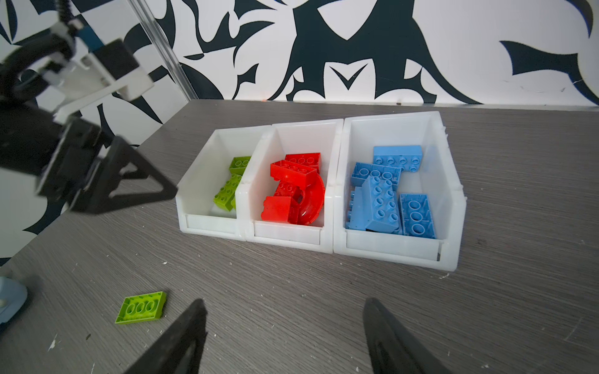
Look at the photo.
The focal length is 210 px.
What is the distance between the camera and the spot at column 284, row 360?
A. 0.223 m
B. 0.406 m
A
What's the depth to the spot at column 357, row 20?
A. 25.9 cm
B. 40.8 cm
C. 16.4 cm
B
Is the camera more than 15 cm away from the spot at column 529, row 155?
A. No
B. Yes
B
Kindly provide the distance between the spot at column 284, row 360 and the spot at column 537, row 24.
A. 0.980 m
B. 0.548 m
B
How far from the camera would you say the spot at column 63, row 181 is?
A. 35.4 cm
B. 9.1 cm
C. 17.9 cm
C
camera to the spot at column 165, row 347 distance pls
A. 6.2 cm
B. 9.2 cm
A
